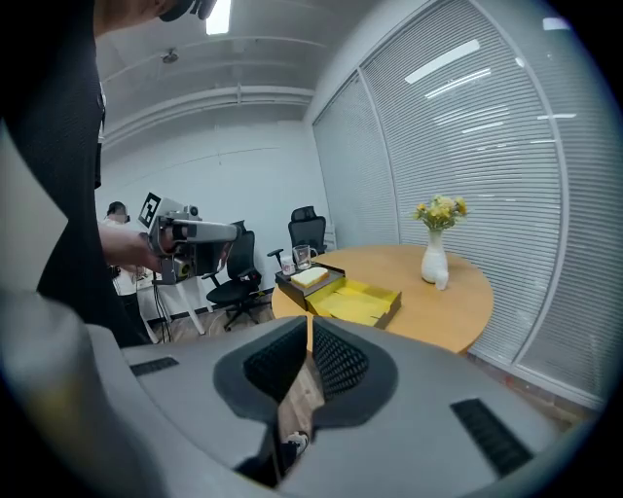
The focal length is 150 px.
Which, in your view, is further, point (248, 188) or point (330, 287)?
point (248, 188)

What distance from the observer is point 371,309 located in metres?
0.417

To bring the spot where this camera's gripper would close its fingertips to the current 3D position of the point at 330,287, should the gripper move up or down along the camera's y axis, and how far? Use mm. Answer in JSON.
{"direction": "down", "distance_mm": 103}

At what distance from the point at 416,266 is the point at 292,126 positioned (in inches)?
97.89

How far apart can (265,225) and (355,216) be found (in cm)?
118.9

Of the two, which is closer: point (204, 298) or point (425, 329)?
point (425, 329)

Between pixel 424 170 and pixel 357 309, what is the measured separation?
0.978 meters

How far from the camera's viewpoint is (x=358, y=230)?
5.214ft

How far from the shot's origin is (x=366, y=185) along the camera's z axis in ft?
4.271

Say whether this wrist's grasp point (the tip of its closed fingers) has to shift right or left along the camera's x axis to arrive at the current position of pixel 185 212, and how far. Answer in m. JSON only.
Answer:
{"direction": "left", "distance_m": 0.216}

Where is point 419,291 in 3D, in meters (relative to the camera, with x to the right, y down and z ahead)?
(0.386, 0.164, 0.448)

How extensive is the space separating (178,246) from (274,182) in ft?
6.446

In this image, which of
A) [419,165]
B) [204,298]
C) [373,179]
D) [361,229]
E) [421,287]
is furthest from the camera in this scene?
[204,298]

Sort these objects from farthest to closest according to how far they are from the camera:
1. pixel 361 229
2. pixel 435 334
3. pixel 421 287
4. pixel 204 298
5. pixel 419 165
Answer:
pixel 204 298 > pixel 361 229 > pixel 419 165 > pixel 421 287 > pixel 435 334

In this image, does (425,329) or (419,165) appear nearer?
(425,329)

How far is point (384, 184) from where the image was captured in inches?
43.81

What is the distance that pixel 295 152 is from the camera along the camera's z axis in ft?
6.462

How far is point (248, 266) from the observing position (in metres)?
1.653

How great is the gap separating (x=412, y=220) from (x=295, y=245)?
132.7cm

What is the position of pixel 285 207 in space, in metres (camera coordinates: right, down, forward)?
(-0.371, -0.541, 2.012)

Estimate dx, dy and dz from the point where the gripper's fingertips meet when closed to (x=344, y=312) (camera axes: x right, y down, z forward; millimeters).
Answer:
(108, 158, 326)

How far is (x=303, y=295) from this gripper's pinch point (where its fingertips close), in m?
0.380

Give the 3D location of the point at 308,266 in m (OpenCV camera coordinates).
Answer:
(-0.018, 0.099, 0.681)

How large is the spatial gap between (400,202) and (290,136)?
6.241 feet

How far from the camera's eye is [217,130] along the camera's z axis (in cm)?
154.8

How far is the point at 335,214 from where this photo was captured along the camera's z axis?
1.948m

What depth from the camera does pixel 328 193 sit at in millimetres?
1958
